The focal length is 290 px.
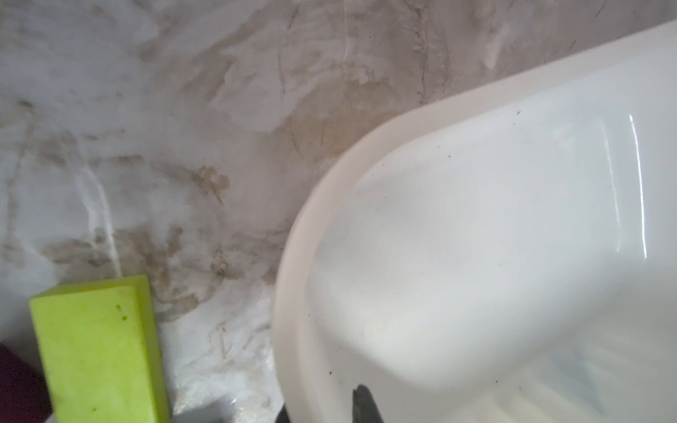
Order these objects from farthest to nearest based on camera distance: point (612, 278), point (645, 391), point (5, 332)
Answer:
1. point (612, 278)
2. point (645, 391)
3. point (5, 332)

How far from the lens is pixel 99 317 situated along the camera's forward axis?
91 millimetres

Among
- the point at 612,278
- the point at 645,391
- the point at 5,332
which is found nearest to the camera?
the point at 5,332

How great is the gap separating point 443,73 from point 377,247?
0.081m

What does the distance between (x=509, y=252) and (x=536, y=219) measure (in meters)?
0.023

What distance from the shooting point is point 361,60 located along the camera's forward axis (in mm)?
128

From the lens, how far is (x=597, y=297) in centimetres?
17.6

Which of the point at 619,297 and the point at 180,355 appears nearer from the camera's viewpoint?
the point at 180,355

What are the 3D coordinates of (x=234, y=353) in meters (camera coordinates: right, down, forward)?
(-0.044, 0.056, 0.119)

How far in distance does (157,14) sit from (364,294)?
0.416ft

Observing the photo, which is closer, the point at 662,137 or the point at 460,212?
the point at 460,212

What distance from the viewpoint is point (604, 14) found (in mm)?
167

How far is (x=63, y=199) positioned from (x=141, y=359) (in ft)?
0.191

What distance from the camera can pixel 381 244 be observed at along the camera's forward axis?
0.437 ft

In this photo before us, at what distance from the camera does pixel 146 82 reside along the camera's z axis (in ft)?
0.345

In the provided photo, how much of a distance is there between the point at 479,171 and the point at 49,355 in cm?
18.1

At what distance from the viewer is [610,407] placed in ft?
0.459

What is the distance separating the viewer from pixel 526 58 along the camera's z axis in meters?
0.153

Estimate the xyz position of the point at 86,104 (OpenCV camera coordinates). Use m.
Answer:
(-0.085, -0.034, 0.100)

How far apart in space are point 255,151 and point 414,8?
0.294 ft

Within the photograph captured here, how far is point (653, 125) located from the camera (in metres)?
0.177

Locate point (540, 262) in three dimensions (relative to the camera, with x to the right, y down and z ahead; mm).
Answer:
(110, 27, 161)

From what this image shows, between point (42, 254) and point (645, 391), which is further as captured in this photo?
point (645, 391)
